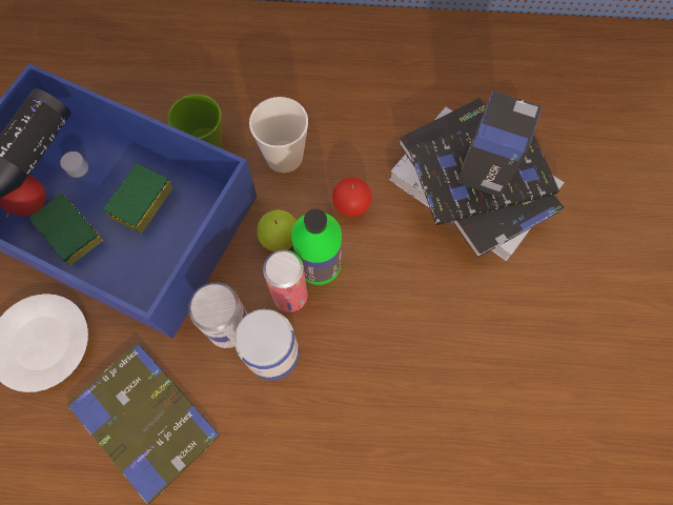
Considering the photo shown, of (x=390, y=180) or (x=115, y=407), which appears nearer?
(x=115, y=407)

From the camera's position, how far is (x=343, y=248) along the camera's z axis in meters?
0.910

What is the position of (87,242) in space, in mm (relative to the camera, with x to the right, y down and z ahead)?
(-379, -15, 882)

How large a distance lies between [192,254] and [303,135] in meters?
0.240

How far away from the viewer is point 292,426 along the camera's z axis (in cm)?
81.7

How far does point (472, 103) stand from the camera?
3.111ft

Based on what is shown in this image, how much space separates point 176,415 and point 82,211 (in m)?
0.364

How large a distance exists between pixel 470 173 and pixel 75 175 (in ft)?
2.060

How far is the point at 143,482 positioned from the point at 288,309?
304mm

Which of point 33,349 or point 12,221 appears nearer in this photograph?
point 33,349

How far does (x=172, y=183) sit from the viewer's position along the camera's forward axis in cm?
94.5

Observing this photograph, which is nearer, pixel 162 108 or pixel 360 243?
pixel 360 243

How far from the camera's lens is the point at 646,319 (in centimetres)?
87.2

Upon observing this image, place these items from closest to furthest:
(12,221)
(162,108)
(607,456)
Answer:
(607,456) → (12,221) → (162,108)

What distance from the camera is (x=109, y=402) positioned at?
2.676 feet

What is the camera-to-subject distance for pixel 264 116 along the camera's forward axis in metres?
0.904

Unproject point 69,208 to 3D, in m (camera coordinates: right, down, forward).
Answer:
(-0.414, -0.068, 0.899)

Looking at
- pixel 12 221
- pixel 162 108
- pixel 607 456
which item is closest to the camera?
pixel 607 456

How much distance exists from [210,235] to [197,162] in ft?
0.496

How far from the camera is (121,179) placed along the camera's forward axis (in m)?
0.947

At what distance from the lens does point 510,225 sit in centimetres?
87.3

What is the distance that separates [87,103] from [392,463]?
2.324 feet

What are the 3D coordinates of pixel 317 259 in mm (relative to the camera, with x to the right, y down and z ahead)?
(-26, 9, 780)
